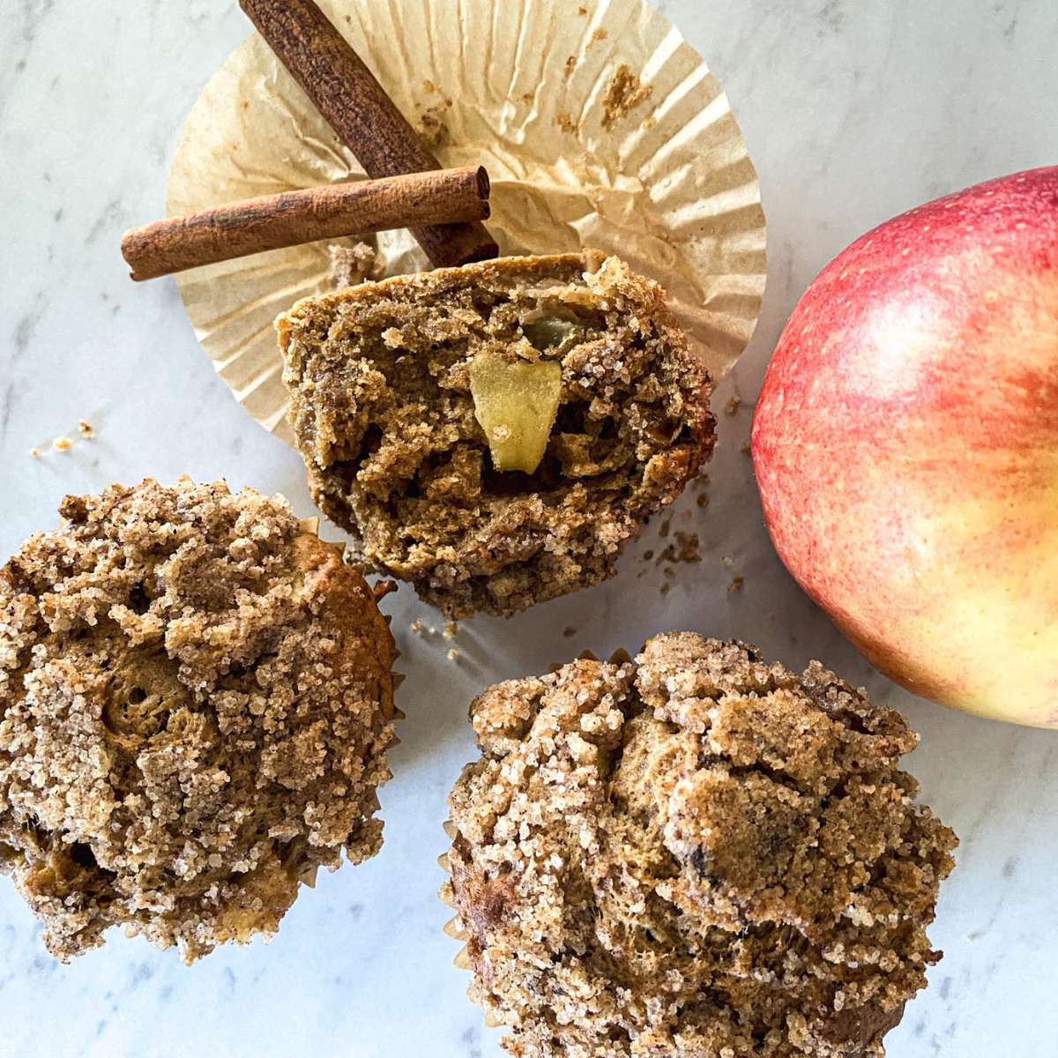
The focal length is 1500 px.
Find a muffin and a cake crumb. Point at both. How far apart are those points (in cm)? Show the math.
Muffin: at (496, 423), depth ≈ 25.9 cm
Cake crumb: at (623, 96), depth ≈ 28.1 cm
Gap across the image ≈ 6.7 cm
Depth gap = 28.1 - 25.9 = 2.2 cm
Distance = sqrt(gap across the image^2 + depth gap^2) = sqrt(6.7^2 + 2.2^2) = 7.1 cm
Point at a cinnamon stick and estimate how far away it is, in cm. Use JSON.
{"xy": [306, 220], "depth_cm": 27.5}
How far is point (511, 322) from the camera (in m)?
0.259
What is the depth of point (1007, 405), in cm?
23.1
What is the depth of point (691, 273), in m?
0.288
